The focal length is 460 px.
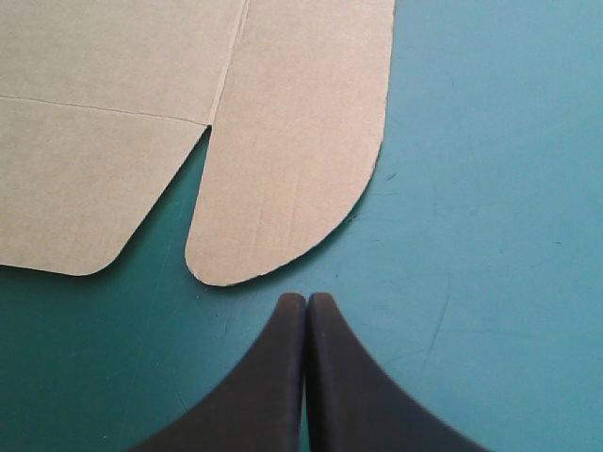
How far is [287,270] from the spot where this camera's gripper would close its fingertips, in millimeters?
108

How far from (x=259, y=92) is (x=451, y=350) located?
0.172m

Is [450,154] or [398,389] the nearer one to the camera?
[398,389]

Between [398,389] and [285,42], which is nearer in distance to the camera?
[398,389]

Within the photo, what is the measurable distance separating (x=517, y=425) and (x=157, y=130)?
0.228m

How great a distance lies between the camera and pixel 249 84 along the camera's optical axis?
0.900 ft

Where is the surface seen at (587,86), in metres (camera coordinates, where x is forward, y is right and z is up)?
(0.265, 0.162, 0.067)

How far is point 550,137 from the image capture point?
0.254 meters

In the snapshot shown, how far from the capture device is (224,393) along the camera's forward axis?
0.074 m

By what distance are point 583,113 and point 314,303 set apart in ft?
0.739

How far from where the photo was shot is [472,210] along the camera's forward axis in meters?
0.239

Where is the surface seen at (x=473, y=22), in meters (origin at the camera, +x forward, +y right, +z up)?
(0.289, 0.106, 0.112)

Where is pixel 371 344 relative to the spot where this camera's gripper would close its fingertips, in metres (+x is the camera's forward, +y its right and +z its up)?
(0.088, 0.031, -0.031)

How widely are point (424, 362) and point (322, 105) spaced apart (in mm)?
146

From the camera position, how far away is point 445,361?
0.210m

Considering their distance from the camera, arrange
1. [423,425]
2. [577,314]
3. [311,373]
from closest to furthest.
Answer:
1. [423,425]
2. [311,373]
3. [577,314]

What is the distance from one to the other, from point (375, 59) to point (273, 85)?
0.062 meters

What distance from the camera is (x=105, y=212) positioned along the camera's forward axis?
0.243m

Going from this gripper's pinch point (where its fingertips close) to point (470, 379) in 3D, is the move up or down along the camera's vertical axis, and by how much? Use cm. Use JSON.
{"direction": "down", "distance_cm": 4.5}

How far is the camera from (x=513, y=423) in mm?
199

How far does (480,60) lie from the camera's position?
0.277 meters

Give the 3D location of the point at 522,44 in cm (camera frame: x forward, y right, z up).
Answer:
(27.9, 13.2, 9.5)

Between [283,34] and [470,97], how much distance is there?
118 millimetres

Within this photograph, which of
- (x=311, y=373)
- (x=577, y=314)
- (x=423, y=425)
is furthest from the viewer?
(x=577, y=314)

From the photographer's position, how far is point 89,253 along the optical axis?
23.5 cm

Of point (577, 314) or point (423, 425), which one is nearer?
point (423, 425)

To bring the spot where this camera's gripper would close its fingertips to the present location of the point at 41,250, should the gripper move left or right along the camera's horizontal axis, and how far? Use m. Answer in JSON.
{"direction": "left", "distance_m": 0.132}
